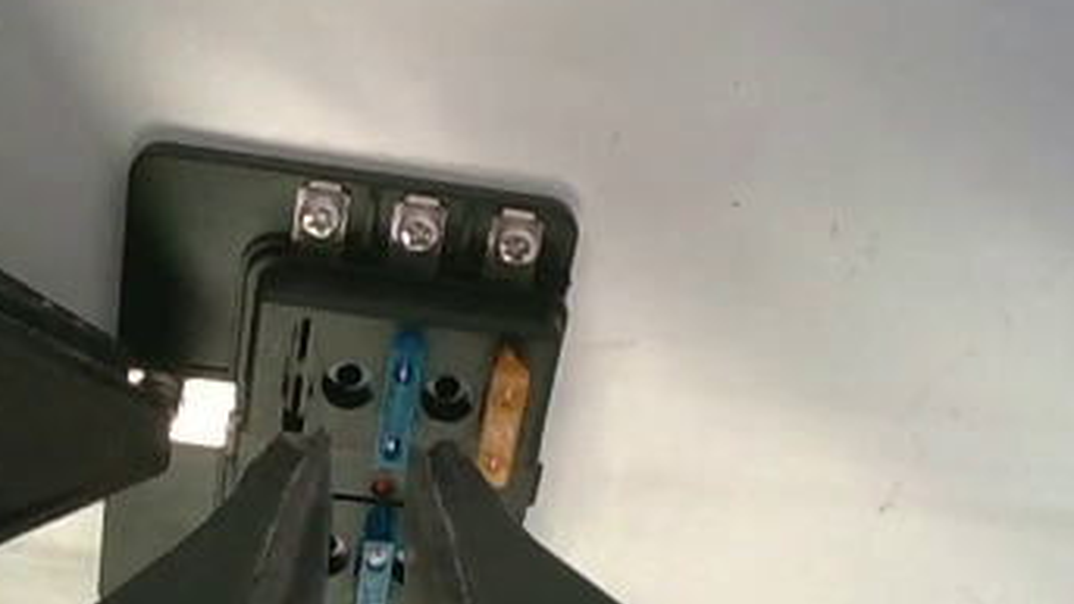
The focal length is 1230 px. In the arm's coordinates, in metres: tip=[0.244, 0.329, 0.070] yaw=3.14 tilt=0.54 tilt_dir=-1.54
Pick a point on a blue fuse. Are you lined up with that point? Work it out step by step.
Blue fuse: at (411, 352)
Where the gripper would land: (356, 350)
Gap right in the picture ≈ 0.009 m
Gap up in the picture ≈ 0.000 m
Picture right, in the arm's axes = (cos(yaw), sin(yaw)) = (cos(3.14), sin(3.14)) = (-1.000, 0.002)
Picture up, in the arm's axes = (-sin(yaw), cos(yaw)) = (-0.002, -1.000)
Move = gap right × picture right + gap up × picture up = 0.009 × (-1.000, 0.002) + 0.000 × (-0.002, -1.000) = (-0.009, 0.000) m
New position = tip + move = (0.244, 0.329) + (-0.009, 0.000) = (0.235, 0.329) m
Length of the move = √((-0.009)² + 0.000²) = 0.009 m
Lined up (within 0.02 m)? 0.009 < 0.02, so yes
